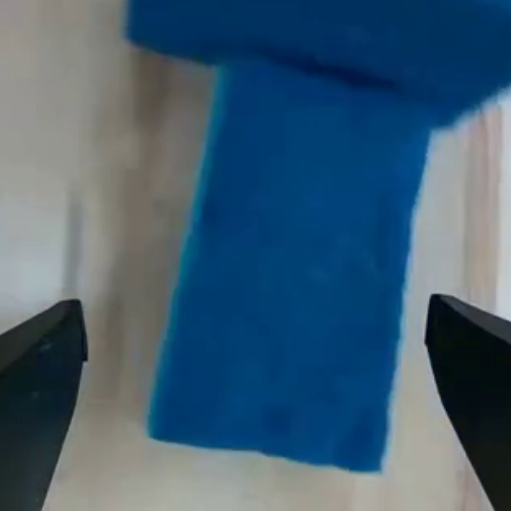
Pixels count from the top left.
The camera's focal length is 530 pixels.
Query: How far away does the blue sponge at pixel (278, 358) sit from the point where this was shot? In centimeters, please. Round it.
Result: Looking through the camera, the blue sponge at pixel (278, 358) is about 14 cm away.
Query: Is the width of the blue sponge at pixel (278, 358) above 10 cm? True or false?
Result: False
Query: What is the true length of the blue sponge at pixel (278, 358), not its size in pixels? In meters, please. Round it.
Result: In the real world, the longest dimension of the blue sponge at pixel (278, 358) is about 0.10 m.
